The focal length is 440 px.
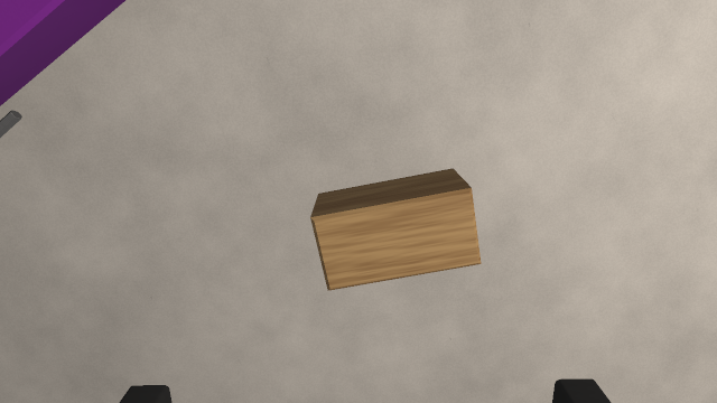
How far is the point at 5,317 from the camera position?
224mm

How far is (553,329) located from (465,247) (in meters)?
0.092

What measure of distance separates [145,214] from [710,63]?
0.262 metres

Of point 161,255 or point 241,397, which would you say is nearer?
point 161,255

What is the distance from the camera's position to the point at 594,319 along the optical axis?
224 millimetres

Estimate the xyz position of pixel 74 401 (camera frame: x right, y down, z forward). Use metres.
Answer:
(-0.155, 0.109, 0.239)

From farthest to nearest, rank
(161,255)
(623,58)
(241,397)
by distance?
(241,397) → (161,255) → (623,58)

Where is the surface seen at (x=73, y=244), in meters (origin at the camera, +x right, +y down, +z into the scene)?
(-0.138, 0.021, 0.213)

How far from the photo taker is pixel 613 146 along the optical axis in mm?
199

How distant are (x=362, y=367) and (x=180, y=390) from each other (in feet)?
0.325

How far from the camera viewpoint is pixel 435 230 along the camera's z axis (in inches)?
6.72

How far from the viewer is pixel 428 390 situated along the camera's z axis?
0.237 metres

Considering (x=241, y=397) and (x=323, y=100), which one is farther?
(x=241, y=397)

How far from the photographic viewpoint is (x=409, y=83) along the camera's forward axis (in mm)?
191

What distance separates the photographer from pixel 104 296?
0.724 feet

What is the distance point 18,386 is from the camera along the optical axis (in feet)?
0.776

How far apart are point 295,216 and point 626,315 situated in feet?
0.574
